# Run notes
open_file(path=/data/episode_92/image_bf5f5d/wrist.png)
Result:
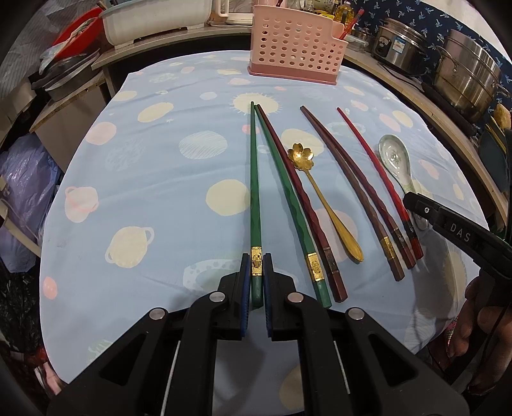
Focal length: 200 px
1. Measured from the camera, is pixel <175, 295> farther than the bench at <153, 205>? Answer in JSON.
{"estimate": false}
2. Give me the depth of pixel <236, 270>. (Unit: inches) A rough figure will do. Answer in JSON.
{"estimate_in": 5}
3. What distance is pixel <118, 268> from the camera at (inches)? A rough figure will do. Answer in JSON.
{"estimate_in": 4}
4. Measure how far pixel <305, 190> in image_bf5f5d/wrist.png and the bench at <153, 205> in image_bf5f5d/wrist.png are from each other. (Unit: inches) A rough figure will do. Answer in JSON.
{"estimate_in": 5}
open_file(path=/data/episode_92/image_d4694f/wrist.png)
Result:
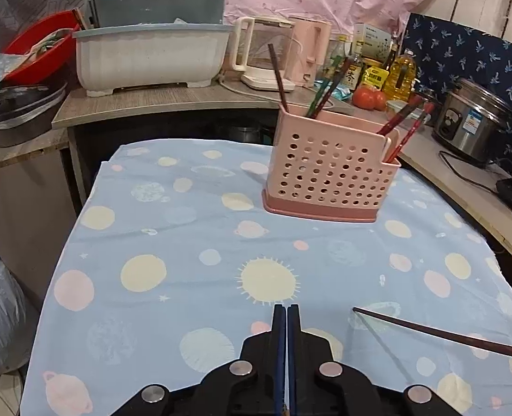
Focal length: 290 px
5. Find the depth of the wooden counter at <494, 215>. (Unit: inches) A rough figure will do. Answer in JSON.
{"estimate_in": 19}
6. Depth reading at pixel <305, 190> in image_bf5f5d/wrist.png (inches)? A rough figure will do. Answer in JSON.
{"estimate_in": 7}
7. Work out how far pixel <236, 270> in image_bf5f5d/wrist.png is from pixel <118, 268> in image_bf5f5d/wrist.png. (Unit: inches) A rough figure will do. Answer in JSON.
{"estimate_in": 3}
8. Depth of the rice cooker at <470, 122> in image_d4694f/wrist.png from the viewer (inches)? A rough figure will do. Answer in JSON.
{"estimate_in": 27}
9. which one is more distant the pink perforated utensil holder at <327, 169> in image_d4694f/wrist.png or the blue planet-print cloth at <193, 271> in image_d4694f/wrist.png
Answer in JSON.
{"estimate": "pink perforated utensil holder"}
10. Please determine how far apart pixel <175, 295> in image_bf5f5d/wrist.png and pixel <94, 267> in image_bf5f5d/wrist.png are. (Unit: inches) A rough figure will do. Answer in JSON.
{"estimate_in": 3}
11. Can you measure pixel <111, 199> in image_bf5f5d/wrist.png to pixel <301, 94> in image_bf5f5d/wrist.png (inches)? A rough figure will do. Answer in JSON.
{"estimate_in": 12}
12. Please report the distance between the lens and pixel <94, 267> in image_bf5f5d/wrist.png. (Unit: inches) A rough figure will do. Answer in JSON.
{"estimate_in": 4}
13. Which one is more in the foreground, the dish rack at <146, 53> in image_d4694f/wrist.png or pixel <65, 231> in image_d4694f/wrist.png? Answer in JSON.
{"estimate": "dish rack at <146, 53> in image_d4694f/wrist.png"}
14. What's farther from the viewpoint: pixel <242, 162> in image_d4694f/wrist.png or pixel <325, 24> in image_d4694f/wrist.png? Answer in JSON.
{"estimate": "pixel <325, 24> in image_d4694f/wrist.png"}
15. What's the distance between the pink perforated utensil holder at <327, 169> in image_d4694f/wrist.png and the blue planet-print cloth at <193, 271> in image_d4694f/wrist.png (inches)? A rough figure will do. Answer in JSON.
{"estimate_in": 8}
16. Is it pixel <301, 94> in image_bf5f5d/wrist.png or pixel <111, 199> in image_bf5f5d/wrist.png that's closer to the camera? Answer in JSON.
{"estimate": "pixel <111, 199> in image_bf5f5d/wrist.png"}
